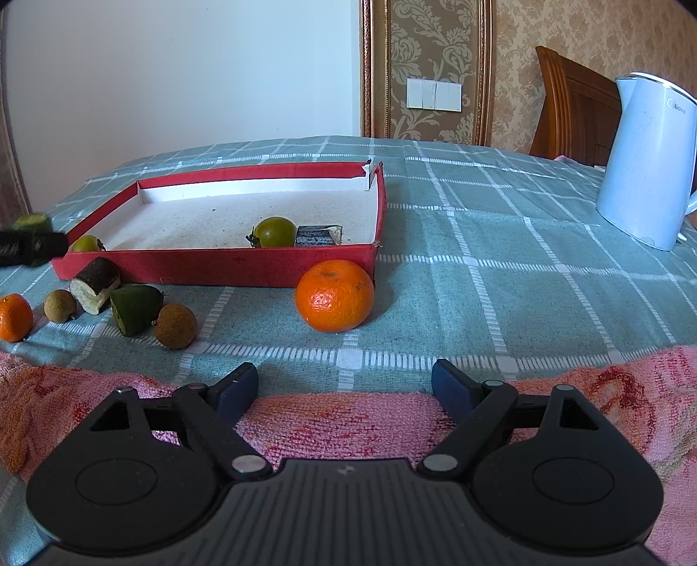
1. Where in the image do you see the pink towel, and how far from the camera (in centimetres)? Answer in JSON.
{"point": [349, 418], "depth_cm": 13.0}
2. Estimate the camera's range to the dark-skinned chunk at x=96, y=284. Measure in centimetres. Answer in JSON.
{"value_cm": 19.4}
3. What's the depth to point x=346, y=219? Measure in centimetres. Answer in JSON.
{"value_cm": 30.6}
4. Locate a green wedge with one point. Answer in JSON.
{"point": [135, 308]}
